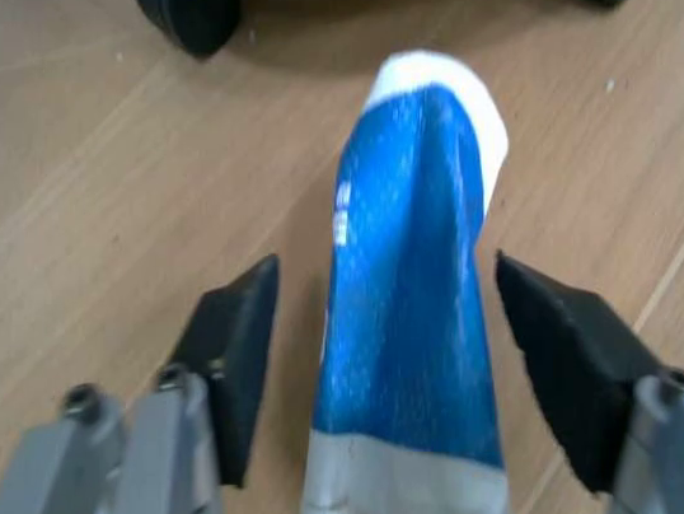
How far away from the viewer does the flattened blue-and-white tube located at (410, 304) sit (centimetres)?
around 13.5 cm

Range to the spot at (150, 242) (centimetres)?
around 23.5 cm

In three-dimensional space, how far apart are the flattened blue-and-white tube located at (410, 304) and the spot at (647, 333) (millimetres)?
around 101 mm

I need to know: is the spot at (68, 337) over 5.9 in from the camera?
yes

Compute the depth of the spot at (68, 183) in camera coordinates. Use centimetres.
around 26.9 cm

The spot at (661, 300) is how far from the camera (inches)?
around 6.4 in

